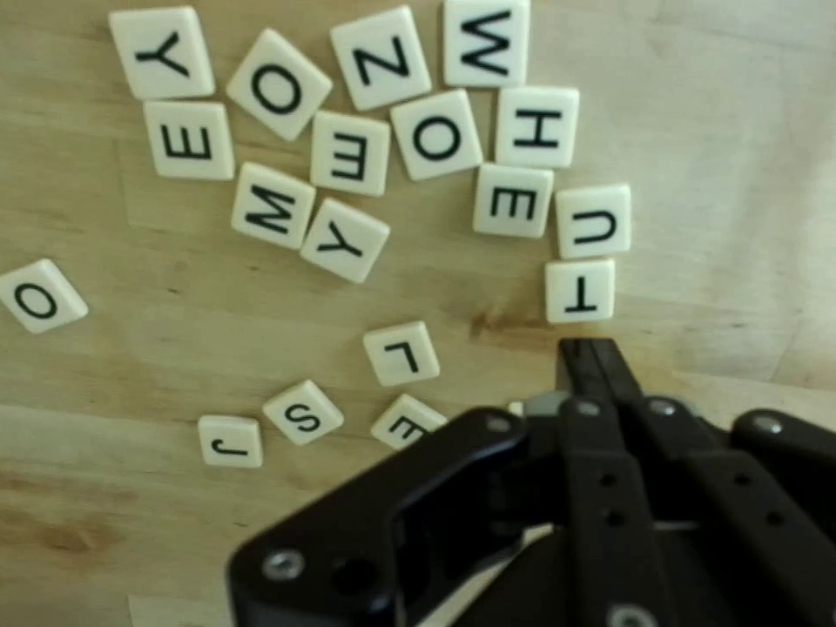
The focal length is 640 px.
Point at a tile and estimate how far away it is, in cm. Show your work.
Location: (376, 42)
Endpoints: (341, 71), (420, 47)
Span in pixels = √((420 - 341)² + (71 - 47)²) = 83 px
Actual span ≈ 1.9 cm
Distance from the camera = focal length × actual span / span in pixels = 640 × 1.9 / 83 = 14.7 cm
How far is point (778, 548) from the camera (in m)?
0.081
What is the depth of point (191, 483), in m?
0.222
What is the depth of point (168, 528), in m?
0.234
